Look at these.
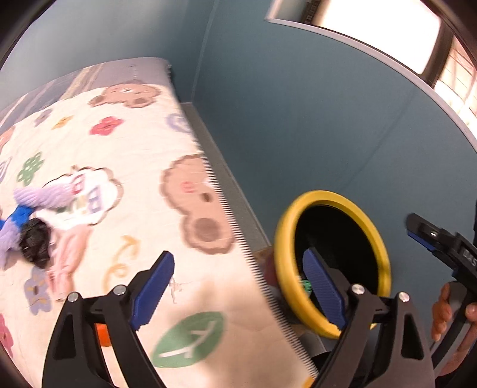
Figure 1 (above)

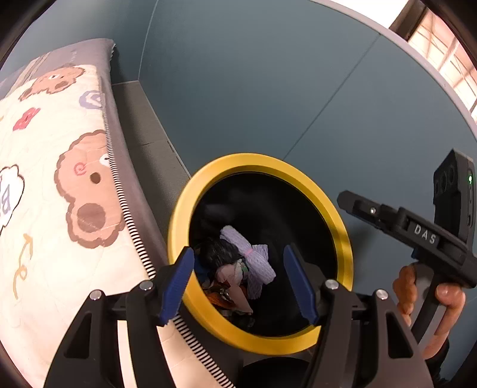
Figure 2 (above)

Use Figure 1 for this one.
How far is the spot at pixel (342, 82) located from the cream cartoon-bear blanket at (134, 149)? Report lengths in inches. 21.6
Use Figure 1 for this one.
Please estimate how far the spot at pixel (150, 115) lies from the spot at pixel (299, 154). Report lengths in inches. 18.9
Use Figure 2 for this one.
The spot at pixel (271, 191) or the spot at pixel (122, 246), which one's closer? spot at pixel (122, 246)
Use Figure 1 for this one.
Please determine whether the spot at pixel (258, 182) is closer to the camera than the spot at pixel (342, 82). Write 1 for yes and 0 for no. 0
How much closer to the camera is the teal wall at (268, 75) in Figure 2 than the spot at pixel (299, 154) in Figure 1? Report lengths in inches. 8.7
